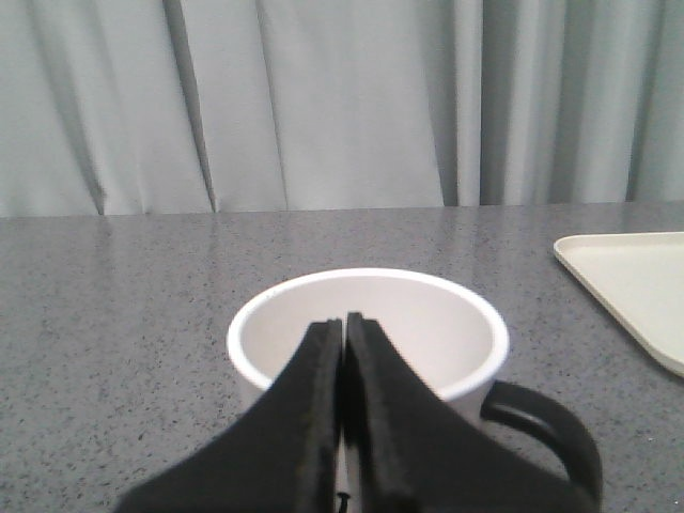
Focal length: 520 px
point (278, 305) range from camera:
207 millimeters.
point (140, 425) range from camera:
266 millimeters.
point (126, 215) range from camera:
637 millimeters.
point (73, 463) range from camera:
243 millimeters.
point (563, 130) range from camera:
634 millimeters.
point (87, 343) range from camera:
348 millimeters.
